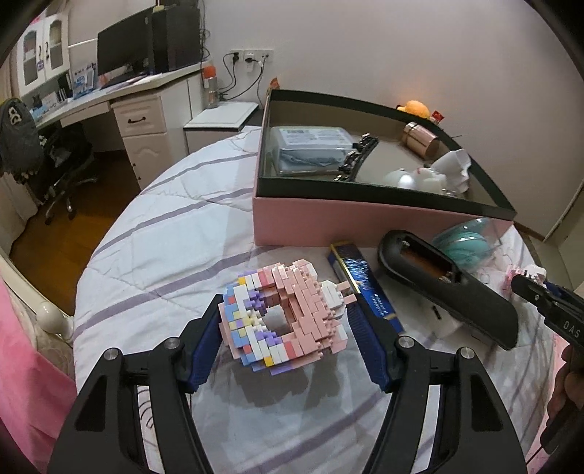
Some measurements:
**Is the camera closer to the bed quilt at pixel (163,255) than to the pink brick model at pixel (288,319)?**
Nope

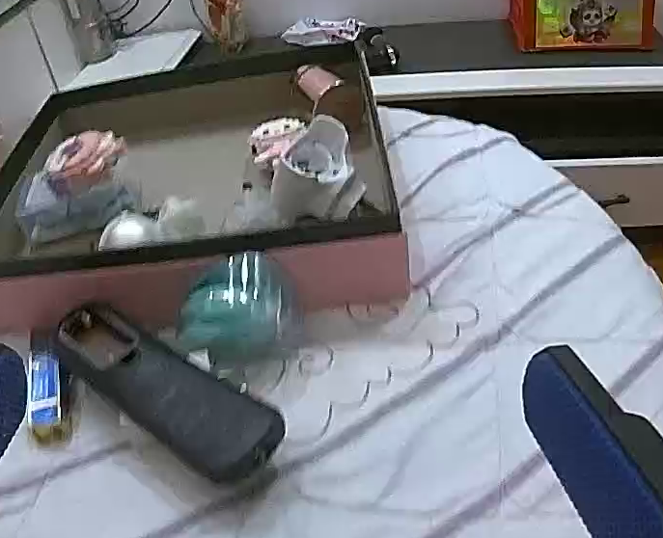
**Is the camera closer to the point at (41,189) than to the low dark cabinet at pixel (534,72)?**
Yep

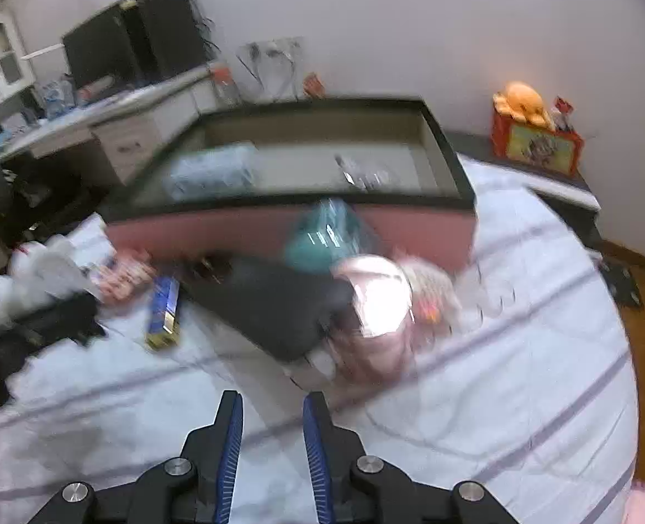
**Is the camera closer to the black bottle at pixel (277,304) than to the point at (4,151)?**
Yep

